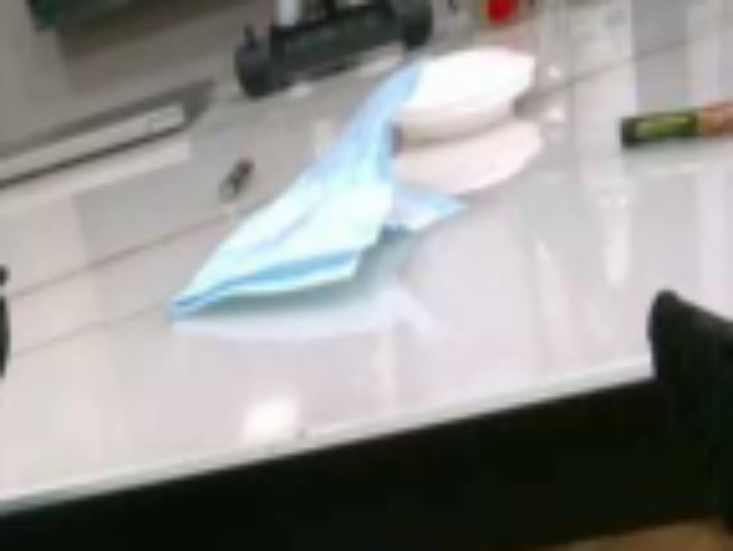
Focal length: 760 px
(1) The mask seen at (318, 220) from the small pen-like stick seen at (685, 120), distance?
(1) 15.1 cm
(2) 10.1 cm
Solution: 1
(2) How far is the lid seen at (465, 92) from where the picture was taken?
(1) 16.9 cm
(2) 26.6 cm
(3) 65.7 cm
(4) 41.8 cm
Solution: 4
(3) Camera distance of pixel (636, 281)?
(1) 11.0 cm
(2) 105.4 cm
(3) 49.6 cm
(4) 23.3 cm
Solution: 4
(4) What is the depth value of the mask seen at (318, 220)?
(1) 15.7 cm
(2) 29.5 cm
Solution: 2
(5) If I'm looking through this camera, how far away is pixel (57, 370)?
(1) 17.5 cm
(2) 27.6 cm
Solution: 2
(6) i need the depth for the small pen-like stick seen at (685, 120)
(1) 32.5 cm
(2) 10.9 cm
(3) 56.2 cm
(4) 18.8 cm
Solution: 1
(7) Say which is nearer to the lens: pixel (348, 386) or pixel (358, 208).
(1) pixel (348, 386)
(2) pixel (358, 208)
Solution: 1
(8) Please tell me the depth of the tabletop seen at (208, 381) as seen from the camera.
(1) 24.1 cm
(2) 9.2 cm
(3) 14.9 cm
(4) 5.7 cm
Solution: 1
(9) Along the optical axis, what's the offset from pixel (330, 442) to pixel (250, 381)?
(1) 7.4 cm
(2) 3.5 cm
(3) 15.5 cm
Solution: 2
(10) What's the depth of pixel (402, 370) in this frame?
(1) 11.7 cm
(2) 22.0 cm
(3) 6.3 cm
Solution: 2
